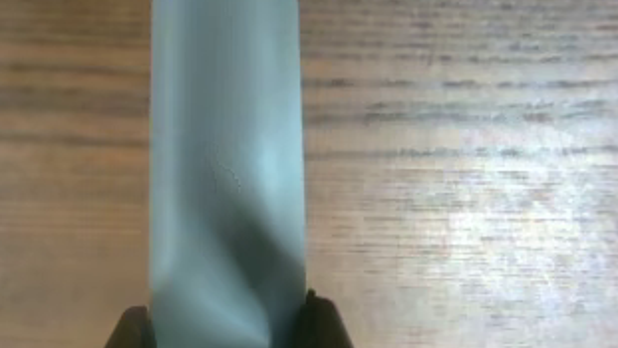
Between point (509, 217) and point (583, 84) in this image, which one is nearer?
point (583, 84)

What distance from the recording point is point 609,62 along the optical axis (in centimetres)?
15.6

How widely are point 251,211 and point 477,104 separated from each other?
0.285 ft

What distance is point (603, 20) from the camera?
151mm

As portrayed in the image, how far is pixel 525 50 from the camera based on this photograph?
0.503ft

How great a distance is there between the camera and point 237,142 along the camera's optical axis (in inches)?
3.51

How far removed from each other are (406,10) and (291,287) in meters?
0.077

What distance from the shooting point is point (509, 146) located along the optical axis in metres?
0.167

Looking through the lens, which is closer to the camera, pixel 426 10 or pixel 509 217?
pixel 426 10

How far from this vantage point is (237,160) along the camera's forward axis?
0.294 feet

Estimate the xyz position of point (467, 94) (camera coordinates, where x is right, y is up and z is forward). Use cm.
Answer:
(3.6, 1.9, 15.9)

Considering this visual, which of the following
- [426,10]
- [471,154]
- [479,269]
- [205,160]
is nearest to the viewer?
[205,160]

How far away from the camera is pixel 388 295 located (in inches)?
7.63

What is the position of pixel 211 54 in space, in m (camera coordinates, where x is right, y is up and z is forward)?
(-0.013, 0.016, 0.086)

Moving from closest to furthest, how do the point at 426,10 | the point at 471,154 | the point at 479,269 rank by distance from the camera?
the point at 426,10 → the point at 471,154 → the point at 479,269

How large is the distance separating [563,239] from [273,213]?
0.117 m

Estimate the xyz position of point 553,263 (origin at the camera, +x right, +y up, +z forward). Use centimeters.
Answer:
(6.4, -2.3, 19.0)

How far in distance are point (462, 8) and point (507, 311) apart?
0.094 metres

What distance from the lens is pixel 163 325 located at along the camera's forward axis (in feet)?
0.306

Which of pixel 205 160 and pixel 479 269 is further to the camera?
pixel 479 269

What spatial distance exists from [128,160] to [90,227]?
26mm

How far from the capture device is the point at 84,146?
160mm

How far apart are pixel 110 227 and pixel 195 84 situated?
0.100m
